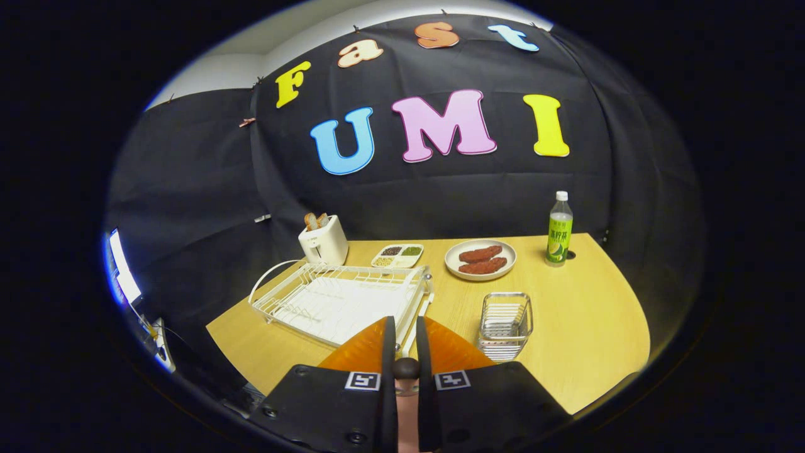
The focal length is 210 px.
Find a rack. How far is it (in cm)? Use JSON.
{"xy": [343, 301], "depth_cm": 47.8}
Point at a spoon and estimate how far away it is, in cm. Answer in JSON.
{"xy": [405, 367], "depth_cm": 7.9}
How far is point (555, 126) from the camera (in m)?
0.499
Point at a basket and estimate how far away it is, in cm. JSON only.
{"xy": [505, 322], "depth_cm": 31.7}
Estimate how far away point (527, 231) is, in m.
0.686
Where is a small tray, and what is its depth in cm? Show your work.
Pixel: (397, 255)
Edge pixels: (375, 256), (421, 256)
Size in the image = 421 - 375 = 46 px
True size ≈ 15.0 cm
Distance from the camera = focal length · true size / size in the image = 210 · 15.0 / 46 = 68.5 cm
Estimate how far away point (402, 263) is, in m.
0.591
